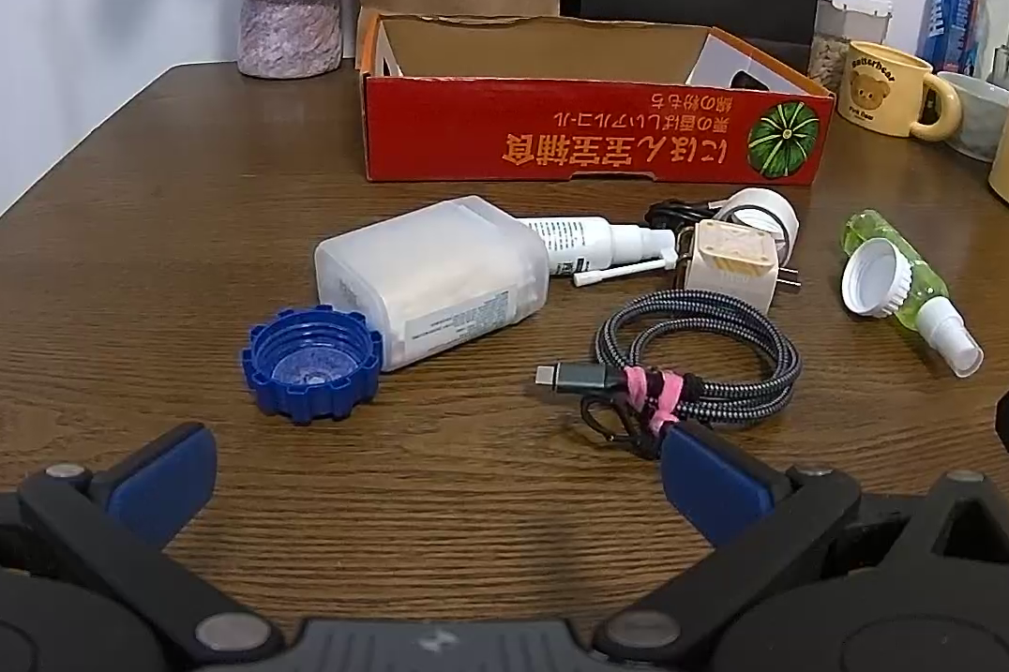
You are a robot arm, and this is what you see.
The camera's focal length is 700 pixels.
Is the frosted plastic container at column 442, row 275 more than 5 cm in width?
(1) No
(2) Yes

(2) Yes

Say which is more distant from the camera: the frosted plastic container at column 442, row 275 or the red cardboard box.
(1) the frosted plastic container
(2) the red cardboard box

(2) the red cardboard box

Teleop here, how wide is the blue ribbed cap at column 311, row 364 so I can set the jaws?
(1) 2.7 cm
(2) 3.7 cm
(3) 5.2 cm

(3) 5.2 cm

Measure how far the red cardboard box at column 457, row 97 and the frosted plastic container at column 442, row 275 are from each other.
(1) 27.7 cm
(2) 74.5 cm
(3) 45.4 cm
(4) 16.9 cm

(4) 16.9 cm

